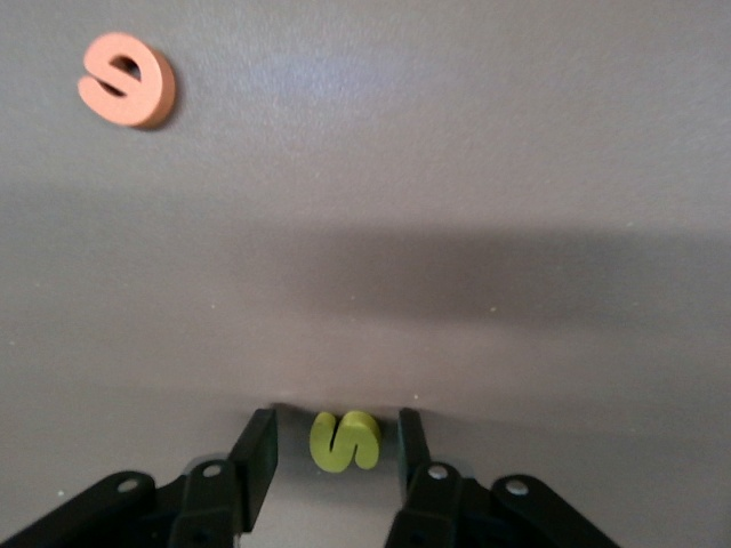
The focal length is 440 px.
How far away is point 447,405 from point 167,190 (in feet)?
0.401

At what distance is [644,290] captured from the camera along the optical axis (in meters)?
0.142

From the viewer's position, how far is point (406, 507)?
0.102 metres

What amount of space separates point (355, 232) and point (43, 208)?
0.111 m

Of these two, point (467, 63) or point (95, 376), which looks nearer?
point (467, 63)

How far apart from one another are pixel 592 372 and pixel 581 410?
0.047ft

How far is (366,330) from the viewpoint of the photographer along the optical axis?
0.153 meters

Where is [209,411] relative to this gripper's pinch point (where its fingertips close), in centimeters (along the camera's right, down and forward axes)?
(-4.9, -0.9, 0.2)

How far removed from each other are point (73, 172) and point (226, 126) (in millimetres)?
57

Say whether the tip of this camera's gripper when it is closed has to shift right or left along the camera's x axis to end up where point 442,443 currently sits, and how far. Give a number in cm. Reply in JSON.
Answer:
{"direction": "right", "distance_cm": 3.8}

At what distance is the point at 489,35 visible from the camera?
13.0cm

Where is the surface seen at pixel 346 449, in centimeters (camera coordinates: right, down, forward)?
(-0.8, 6.0, 15.4)

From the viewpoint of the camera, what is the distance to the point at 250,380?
16.1cm

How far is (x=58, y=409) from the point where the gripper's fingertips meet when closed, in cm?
11.1

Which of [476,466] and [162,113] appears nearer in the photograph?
[162,113]

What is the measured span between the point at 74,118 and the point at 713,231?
0.687 feet

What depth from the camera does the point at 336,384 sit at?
15.8 centimetres

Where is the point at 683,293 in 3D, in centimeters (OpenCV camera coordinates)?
(10.2, 0.6, 14.1)

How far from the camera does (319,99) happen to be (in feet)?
0.454

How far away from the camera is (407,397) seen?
0.157m

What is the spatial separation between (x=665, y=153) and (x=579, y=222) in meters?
0.031

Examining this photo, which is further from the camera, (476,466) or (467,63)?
(476,466)

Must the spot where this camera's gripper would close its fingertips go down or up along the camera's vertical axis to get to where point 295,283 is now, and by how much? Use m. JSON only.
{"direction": "up", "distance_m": 0.057}

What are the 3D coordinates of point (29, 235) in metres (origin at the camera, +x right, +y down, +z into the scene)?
(-0.122, -0.014, 0.157)

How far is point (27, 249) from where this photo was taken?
158 mm
